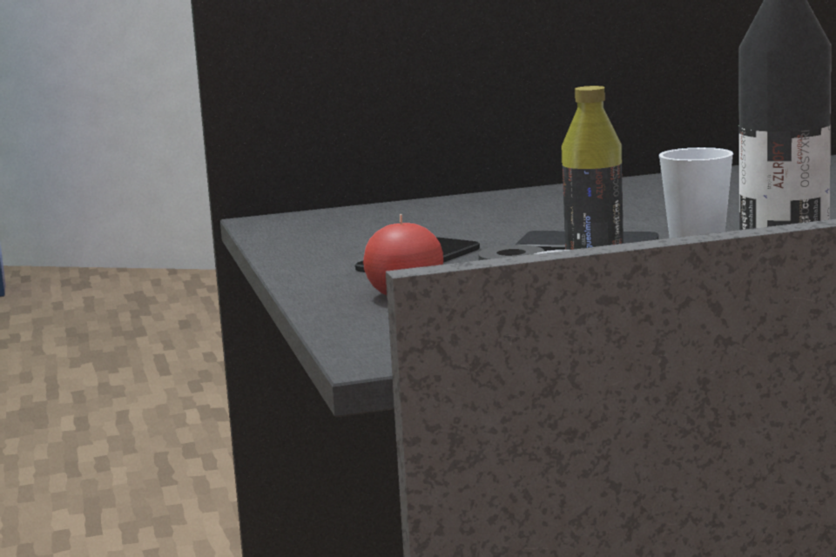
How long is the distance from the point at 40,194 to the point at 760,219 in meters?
3.893

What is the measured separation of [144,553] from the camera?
270.5cm

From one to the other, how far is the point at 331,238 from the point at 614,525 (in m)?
0.868

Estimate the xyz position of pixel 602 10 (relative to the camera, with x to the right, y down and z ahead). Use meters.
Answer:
(0.252, -0.366, 2.031)

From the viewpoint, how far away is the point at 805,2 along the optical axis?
1.431 metres

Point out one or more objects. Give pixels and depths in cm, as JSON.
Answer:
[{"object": "cup", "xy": [696, 190], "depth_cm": 154.9}]

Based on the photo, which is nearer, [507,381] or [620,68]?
[507,381]

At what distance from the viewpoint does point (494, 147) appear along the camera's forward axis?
80.14 inches

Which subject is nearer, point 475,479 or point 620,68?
point 475,479

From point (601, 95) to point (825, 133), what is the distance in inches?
8.88

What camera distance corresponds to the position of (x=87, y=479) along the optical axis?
3084mm

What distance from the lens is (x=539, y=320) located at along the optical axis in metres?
0.954

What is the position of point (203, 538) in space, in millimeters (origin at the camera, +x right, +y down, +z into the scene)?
(-399, 483, 2759)

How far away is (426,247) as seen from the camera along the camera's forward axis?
1.479 m

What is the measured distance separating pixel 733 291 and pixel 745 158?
512mm

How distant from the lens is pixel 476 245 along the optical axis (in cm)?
169.9

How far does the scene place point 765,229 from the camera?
0.996 meters

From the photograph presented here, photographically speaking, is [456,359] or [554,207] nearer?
[456,359]
